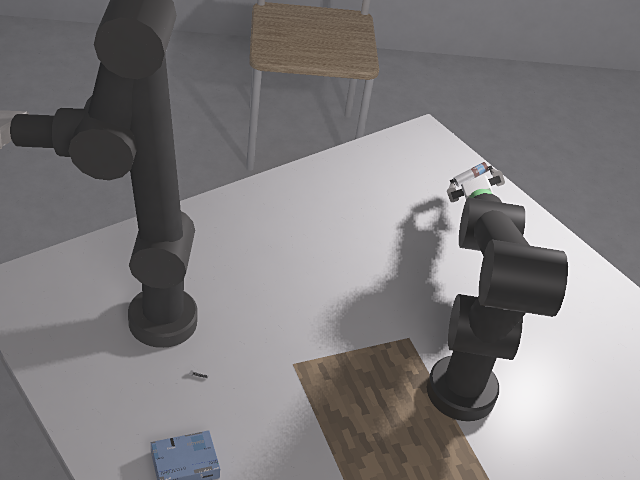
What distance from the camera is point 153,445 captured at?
1381 millimetres

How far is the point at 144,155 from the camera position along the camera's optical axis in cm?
130.0

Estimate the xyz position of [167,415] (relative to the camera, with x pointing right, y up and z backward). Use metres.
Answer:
(-0.241, -0.277, -1.455)

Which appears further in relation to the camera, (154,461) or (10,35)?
(10,35)

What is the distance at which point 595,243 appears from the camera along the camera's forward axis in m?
3.292

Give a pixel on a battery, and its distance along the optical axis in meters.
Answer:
(471, 174), 1.818 meters

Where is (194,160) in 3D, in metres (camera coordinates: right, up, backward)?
(-0.460, 0.291, -3.372)

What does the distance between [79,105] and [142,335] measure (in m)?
2.200

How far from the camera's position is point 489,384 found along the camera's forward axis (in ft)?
5.020

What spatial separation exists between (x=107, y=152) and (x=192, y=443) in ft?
1.498

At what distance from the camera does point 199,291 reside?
65.17 inches

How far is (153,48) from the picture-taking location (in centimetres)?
116.3

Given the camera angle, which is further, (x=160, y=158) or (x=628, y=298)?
(x=628, y=298)

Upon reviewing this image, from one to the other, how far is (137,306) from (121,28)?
56.8 centimetres

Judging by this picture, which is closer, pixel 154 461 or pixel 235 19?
pixel 154 461

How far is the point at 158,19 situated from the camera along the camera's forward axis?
1.168 metres

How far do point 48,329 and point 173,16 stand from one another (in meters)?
0.617

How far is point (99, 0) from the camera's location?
12.783 ft
